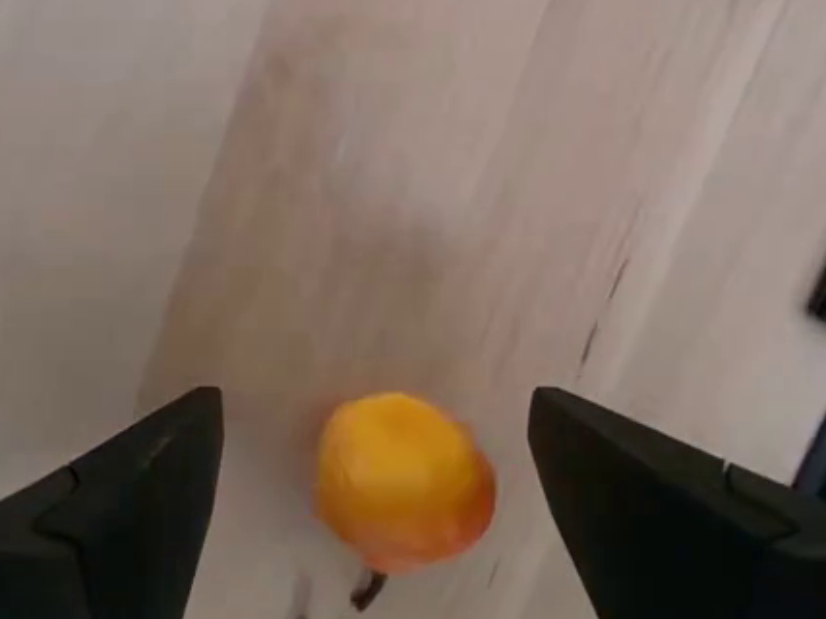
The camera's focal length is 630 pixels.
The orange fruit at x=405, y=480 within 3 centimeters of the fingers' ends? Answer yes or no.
yes

